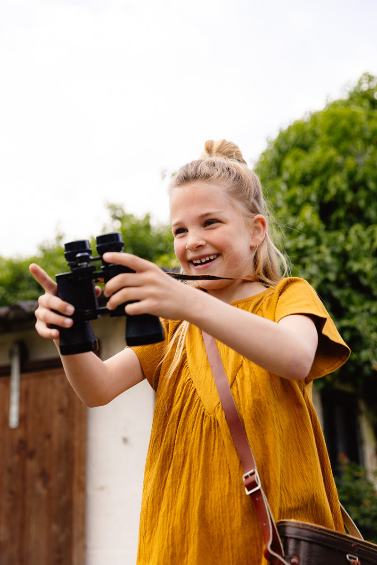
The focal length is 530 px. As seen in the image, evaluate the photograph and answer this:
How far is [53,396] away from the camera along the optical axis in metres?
5.27

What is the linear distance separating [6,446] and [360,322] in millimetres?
4043

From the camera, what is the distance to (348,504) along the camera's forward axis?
5.94 metres

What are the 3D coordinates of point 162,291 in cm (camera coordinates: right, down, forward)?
(-5, 2, 111)

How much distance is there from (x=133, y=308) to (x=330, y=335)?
2.07 feet

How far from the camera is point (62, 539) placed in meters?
4.88

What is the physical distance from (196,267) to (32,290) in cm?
1434

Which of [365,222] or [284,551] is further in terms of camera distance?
[365,222]

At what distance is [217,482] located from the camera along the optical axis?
55.6 inches

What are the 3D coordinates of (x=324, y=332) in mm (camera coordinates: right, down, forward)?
(373, 138, 1457)

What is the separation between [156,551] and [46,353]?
14.7 feet

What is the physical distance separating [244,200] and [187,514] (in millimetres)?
983

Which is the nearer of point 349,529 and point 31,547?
point 349,529

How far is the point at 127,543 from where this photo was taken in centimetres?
461

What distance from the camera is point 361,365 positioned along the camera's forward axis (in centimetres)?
636

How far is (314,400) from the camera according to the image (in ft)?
21.3

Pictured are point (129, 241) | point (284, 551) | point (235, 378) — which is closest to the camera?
point (284, 551)

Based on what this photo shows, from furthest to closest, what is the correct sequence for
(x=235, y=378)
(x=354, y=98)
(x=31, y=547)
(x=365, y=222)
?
(x=354, y=98), (x=365, y=222), (x=31, y=547), (x=235, y=378)

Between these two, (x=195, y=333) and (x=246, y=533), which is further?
(x=195, y=333)

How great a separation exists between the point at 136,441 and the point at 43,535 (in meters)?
1.34

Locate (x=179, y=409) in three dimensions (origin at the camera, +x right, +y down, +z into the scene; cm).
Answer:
(-3, 37, 157)

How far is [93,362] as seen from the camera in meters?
1.48

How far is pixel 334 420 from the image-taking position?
7152 millimetres
